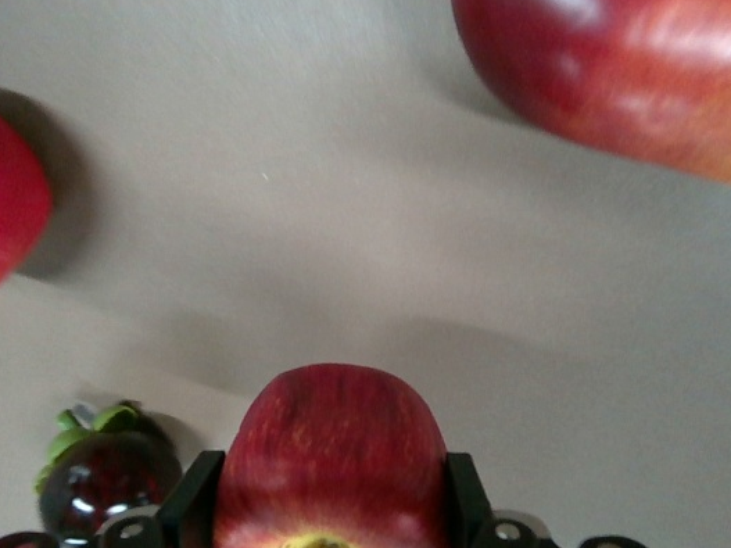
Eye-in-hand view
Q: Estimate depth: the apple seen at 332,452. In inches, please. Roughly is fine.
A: 5
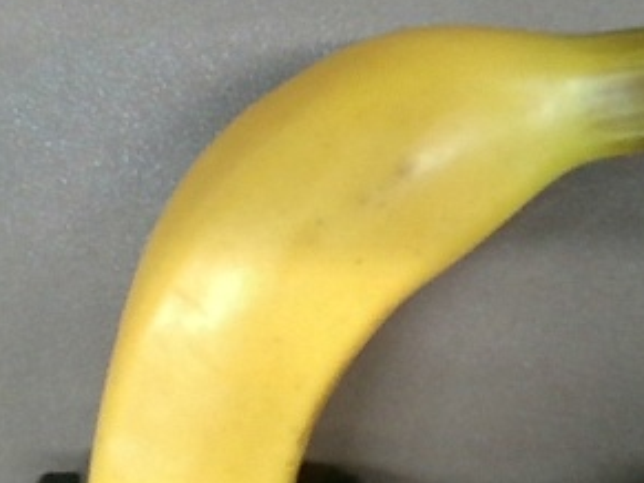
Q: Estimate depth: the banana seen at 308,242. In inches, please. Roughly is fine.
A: 5
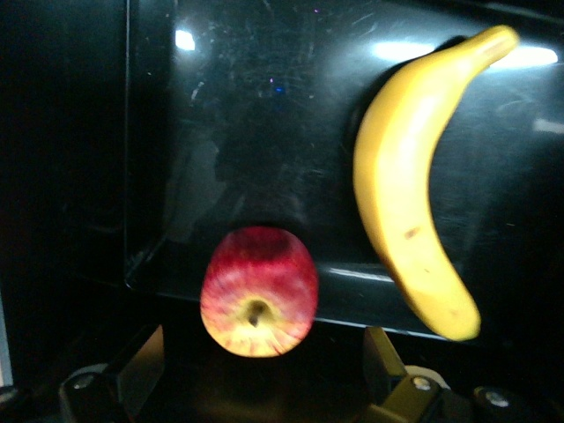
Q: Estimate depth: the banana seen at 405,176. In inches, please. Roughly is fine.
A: 7
